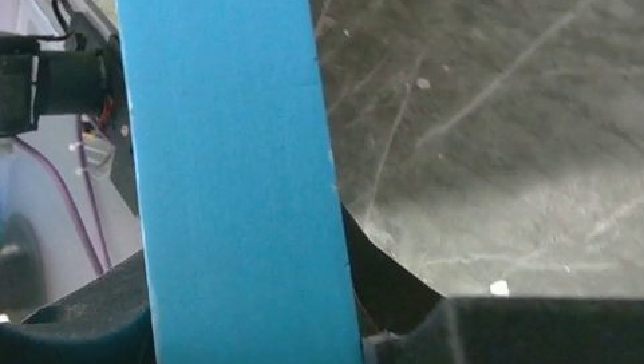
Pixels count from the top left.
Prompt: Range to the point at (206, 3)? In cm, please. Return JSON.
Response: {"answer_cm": 6.9}

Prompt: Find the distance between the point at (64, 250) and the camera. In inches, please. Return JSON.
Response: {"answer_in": 28.0}

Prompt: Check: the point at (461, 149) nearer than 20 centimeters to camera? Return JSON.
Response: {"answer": false}

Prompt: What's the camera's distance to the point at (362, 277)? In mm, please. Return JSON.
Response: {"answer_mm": 89}

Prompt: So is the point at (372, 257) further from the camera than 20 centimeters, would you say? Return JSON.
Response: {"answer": false}

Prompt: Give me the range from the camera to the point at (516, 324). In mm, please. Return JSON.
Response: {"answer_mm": 34}

